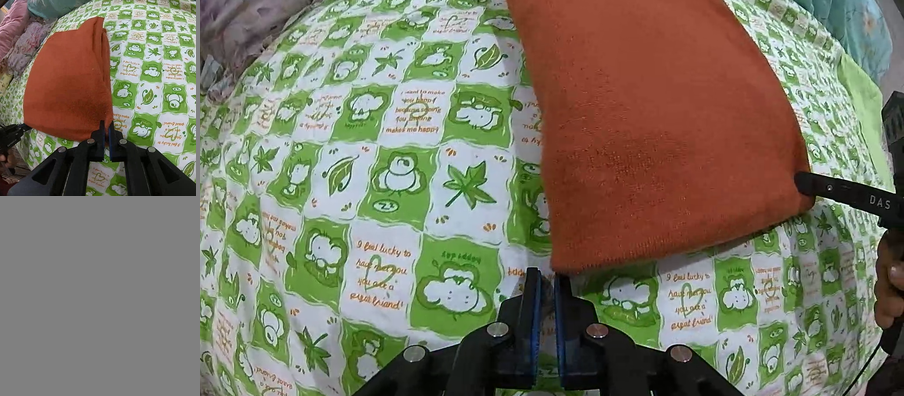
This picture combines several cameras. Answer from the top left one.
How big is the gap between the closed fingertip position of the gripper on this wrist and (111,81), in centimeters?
7.1

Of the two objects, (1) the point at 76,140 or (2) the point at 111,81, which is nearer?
(1) the point at 76,140

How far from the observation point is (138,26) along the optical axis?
0.164m

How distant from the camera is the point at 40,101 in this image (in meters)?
0.157

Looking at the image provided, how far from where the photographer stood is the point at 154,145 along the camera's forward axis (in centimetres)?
8.7

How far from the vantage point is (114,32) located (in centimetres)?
18.9

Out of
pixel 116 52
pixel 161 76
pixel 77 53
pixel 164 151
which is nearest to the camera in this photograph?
pixel 164 151

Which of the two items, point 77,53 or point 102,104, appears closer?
point 102,104

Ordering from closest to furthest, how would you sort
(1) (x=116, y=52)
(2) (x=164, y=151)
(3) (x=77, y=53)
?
(2) (x=164, y=151), (3) (x=77, y=53), (1) (x=116, y=52)

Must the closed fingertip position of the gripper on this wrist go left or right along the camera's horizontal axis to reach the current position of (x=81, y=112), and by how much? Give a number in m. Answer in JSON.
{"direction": "left", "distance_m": 0.033}

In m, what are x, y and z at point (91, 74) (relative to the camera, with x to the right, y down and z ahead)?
(-0.009, -0.032, 0.121)

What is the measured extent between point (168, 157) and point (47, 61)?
28.1cm

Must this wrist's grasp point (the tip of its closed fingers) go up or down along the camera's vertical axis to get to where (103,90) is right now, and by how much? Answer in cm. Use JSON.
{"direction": "up", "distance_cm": 4.8}

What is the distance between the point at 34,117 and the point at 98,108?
148 mm

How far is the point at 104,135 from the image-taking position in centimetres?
9.3

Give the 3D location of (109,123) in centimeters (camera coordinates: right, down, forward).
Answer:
(1.4, 3.1, 11.2)

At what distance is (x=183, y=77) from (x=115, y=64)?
0.120m

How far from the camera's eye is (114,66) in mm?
158

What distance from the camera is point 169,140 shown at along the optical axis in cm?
7.8

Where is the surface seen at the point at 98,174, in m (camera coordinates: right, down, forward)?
(-0.002, 0.119, 0.109)

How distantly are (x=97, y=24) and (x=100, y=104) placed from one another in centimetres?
16.7

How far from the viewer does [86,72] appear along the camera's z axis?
125 millimetres

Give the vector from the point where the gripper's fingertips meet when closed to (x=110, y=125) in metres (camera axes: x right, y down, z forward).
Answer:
(0.003, -0.006, -0.021)

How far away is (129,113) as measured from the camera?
0.126 metres

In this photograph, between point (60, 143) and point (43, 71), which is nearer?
point (60, 143)

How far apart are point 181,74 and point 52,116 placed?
8.64 inches

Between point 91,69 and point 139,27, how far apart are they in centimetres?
17.7
